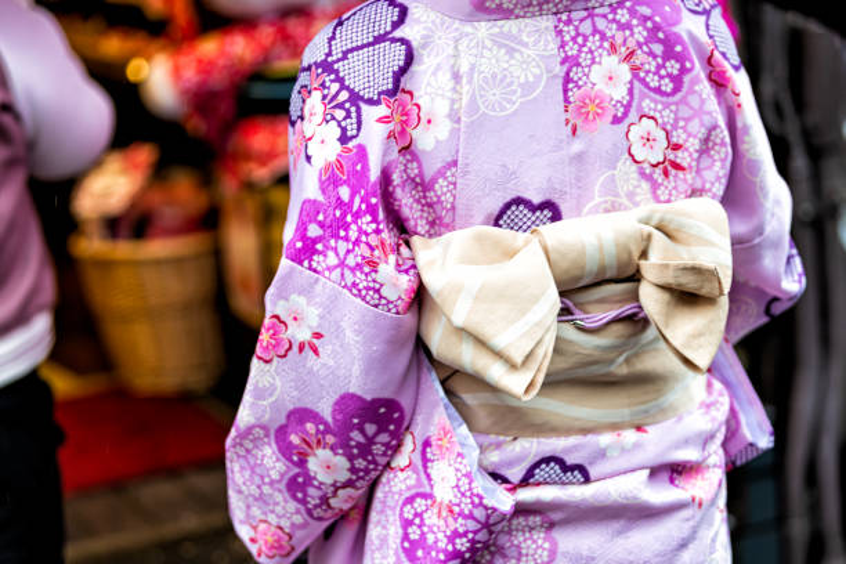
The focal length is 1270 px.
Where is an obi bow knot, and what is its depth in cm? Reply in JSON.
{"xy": [560, 261], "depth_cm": 118.4}
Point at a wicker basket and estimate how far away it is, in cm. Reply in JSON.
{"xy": [155, 310], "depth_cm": 273.8}
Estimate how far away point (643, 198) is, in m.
1.242
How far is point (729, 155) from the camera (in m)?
1.262
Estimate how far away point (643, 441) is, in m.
1.270
